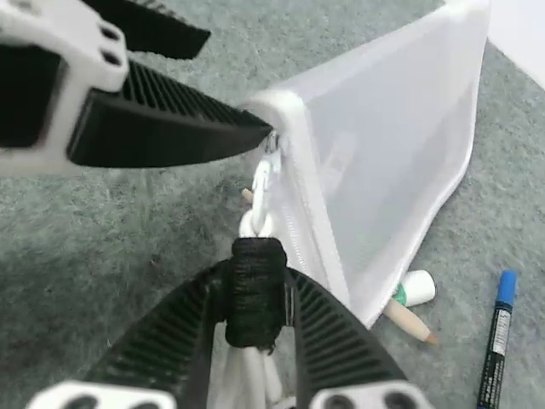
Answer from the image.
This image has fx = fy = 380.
Q1. Need depth of pixel [129, 305] from the camera. (in cm) Just the number.
A1. 21.2

Q2. I'd like the distance from the camera to pixel [446, 376]. (in cm) Just the number.
A2. 22.8

Q3. How far back from the lens is pixel [129, 250]? (in cm) Just the number.
A3. 22.5

Q4. Checking: how far is pixel [421, 217] from my camera right now? (in cm) Just the number.
A4. 28.5

Q5. Can you tell how far pixel [77, 121] is from the camera? (in cm) Just the number.
A5. 9.0

Q6. Depth of pixel [490, 113] from the viewer? (in cm) Just the number.
A6. 41.3

Q7. For this image, determine the depth of pixel [111, 207]. (in cm) Just the number.
A7. 23.4

